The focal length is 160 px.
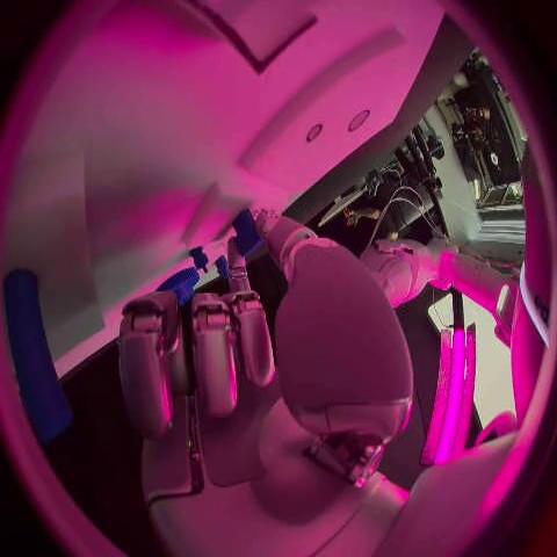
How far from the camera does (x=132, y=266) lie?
0.080 meters

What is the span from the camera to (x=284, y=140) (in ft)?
0.248

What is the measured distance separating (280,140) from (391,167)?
1405 mm

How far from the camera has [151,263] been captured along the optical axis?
0.317ft

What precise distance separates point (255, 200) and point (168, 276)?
10.9 centimetres

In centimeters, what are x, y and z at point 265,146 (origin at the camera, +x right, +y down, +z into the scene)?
(-0.5, -5.7, 7.3)

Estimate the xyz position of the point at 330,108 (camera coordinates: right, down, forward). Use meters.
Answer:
(0.032, -0.077, 0.065)

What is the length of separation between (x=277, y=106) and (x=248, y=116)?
0.015m

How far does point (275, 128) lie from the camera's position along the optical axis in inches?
2.61

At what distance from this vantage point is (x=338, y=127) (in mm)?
87

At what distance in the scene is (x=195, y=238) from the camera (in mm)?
108

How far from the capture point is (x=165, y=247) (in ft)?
0.314

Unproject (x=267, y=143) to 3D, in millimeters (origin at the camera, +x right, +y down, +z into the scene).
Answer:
(-3, -58, 71)

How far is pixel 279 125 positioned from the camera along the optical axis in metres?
0.066

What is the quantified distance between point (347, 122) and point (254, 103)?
8.0cm

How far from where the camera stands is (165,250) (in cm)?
9.8
